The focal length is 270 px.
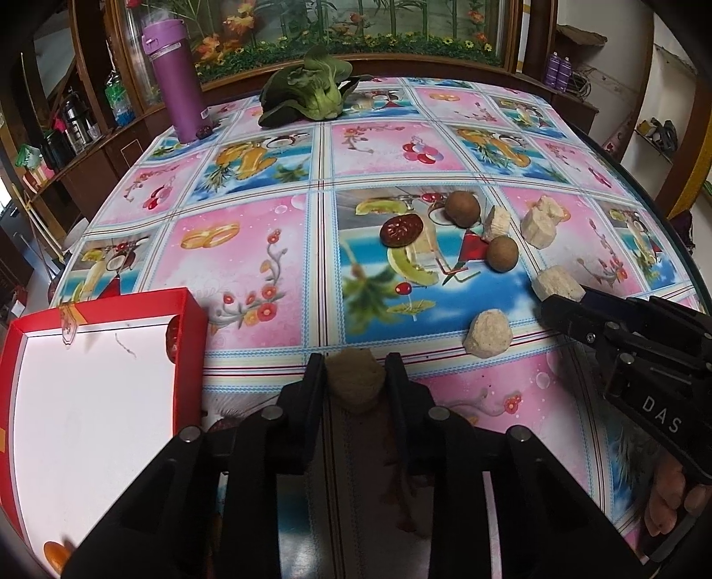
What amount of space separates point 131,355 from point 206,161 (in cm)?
24.4

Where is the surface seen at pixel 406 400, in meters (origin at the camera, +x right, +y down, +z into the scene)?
(0.018, 0.035, 0.086)

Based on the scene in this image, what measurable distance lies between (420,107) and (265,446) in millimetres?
432

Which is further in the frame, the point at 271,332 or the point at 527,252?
the point at 527,252

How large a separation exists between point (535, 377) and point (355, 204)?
165mm

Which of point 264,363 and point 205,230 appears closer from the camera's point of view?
point 264,363

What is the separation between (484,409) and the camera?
11.2 cm

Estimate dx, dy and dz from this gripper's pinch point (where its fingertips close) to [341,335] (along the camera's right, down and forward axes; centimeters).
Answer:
(-0.6, -1.4, 0.9)

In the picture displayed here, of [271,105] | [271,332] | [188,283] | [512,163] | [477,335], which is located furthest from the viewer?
[271,105]

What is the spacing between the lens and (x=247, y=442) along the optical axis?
63 mm

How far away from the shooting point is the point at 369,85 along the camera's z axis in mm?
370

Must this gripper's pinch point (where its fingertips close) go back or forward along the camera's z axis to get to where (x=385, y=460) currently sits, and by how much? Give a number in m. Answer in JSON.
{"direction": "back", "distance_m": 0.027}

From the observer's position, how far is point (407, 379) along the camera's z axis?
0.10 m

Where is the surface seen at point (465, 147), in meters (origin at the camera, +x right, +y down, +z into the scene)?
(0.122, -0.160, 0.250)

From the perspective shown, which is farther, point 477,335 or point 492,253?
point 492,253

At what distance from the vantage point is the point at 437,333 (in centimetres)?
13.7

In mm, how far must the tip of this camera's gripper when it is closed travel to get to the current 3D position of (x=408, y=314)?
40

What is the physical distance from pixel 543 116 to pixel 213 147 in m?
0.56

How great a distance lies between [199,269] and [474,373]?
183 millimetres

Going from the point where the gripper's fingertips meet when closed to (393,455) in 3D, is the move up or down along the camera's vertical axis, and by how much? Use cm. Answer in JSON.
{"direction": "down", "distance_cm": 3.6}

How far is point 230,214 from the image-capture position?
199mm

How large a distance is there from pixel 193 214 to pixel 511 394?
267mm

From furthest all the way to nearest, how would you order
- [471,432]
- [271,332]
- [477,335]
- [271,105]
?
[271,105] → [271,332] → [477,335] → [471,432]

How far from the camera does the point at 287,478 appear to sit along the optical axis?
9.9 cm

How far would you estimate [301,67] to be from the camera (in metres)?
0.23

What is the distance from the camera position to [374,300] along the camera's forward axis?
5.90 inches

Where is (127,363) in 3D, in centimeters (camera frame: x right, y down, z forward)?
(-14.1, 4.3, 12.4)
